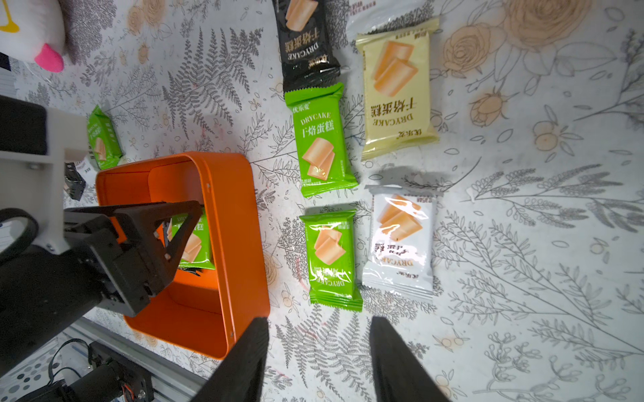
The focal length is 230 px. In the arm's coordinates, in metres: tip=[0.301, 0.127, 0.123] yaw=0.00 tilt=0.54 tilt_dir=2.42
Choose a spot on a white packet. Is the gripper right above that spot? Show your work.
White packet: at (401, 240)
Spot straight below the gripper: (369, 255)
Error right in the picture ≈ 0.024 m
Error up in the picture ≈ 0.015 m
Picture right, in the arm's axes = (cos(yaw), sin(yaw)) = (cos(0.00), sin(0.00)) = (1.000, 0.000)
Picture up, in the arm's axes = (-sin(yaw), cos(yaw)) = (0.000, 1.000)
Move = error right · picture right + error up · picture up = 0.024 · (1.000, 0.000) + 0.015 · (0.000, 1.000) = (0.024, 0.015) m
Target = tip + move = (0.301, 0.127) + (0.024, 0.015) = (0.325, 0.142) m
Distance to move = √(0.024² + 0.015²) = 0.028 m
Lined up (within 0.02 m)? 0.028 ≥ 0.02, so no
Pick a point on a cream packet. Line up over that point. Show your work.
Cream packet: at (396, 91)
Spot straight below the gripper: (369, 255)
Error right in the picture ≈ 0.017 m
Error up in the picture ≈ 0.114 m
Picture right, in the arm's axes = (cos(yaw), sin(yaw)) = (cos(0.00), sin(0.00)) = (1.000, 0.000)
Picture up, in the arm's axes = (-sin(yaw), cos(yaw)) = (0.000, 1.000)
Move = error right · picture right + error up · picture up = 0.017 · (1.000, 0.000) + 0.114 · (0.000, 1.000) = (0.017, 0.114) m
Target = tip + move = (0.301, 0.127) + (0.017, 0.114) = (0.318, 0.241) m
Distance to move = √(0.017² + 0.114²) = 0.115 m
Lined up to begin with (within 0.02 m)? 0.115 ≥ 0.02, so no
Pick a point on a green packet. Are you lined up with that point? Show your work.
Green packet: at (331, 257)
Spot straight below the gripper: (369, 255)
Error right in the picture ≈ -0.032 m
Error up in the picture ≈ -0.006 m
Picture right, in the arm's axes = (cos(yaw), sin(yaw)) = (cos(0.00), sin(0.00)) = (1.000, 0.000)
Picture up, in the arm's axes = (-sin(yaw), cos(yaw)) = (0.000, 1.000)
Move = error right · picture right + error up · picture up = -0.032 · (1.000, 0.000) + (-0.006) · (0.000, 1.000) = (-0.032, -0.006) m
Target = tip + move = (0.301, 0.127) + (-0.032, -0.006) = (0.269, 0.121) m
Distance to move = √((-0.032)² + (-0.006)²) = 0.033 m
Lined up (within 0.02 m)? 0.033 ≥ 0.02, so no
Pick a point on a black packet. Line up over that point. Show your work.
Black packet: at (306, 37)
Spot straight below the gripper: (369, 255)
Error right in the picture ≈ -0.051 m
Error up in the picture ≈ 0.158 m
Picture right, in the arm's axes = (cos(yaw), sin(yaw)) = (cos(0.00), sin(0.00)) = (1.000, 0.000)
Picture up, in the arm's axes = (-sin(yaw), cos(yaw)) = (0.000, 1.000)
Move = error right · picture right + error up · picture up = -0.051 · (1.000, 0.000) + 0.158 · (0.000, 1.000) = (-0.051, 0.158) m
Target = tip + move = (0.301, 0.127) + (-0.051, 0.158) = (0.250, 0.285) m
Distance to move = √((-0.051)² + 0.158²) = 0.166 m
Lined up to begin with (within 0.02 m)? 0.166 ≥ 0.02, so no
